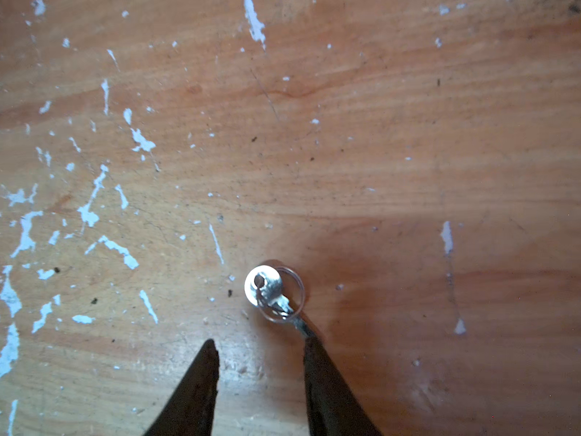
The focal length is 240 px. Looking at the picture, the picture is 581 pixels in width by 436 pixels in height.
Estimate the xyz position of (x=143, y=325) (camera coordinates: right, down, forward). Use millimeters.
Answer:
(-81, 55, 127)

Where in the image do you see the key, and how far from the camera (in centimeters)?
[267,289], 11.8 centimeters

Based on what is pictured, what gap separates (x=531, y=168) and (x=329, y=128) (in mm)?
80

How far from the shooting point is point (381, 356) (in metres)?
0.111

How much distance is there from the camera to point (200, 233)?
126mm

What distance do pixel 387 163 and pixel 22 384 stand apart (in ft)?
0.800

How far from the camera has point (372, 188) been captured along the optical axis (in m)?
0.116

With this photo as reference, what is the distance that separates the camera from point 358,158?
0.118 m

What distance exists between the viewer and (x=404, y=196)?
0.114m

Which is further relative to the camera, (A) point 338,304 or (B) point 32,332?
(B) point 32,332

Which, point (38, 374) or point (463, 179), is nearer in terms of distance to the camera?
point (463, 179)

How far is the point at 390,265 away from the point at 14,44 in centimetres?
29.4

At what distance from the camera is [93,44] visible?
0.480 ft

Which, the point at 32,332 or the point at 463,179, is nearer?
the point at 463,179

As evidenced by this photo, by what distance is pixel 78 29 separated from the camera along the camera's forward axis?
14.9cm

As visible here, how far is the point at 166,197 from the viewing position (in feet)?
0.429

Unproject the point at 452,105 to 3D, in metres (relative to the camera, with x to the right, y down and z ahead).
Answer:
(0.069, -0.046, 0.114)

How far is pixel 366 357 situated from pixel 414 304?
29mm
